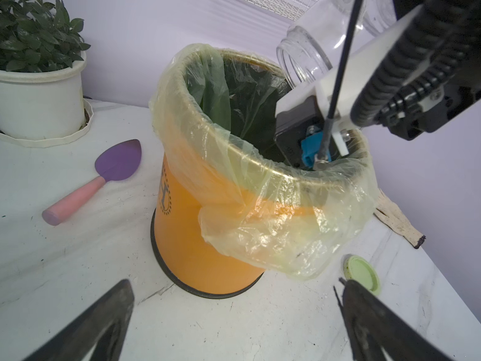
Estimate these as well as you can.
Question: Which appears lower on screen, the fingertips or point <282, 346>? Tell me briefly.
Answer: Point <282, 346> is lower in the shot.

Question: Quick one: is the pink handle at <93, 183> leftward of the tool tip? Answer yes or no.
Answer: Yes

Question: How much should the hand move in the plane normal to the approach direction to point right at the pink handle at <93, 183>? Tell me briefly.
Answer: Move 25.3 cm left and 8.8 cm down.

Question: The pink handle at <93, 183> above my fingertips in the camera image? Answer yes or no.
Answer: Yes.

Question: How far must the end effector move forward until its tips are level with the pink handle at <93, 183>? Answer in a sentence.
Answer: The along-axis distance from the fingertips to the pink handle at <93, 183> works out to 24.9 cm.

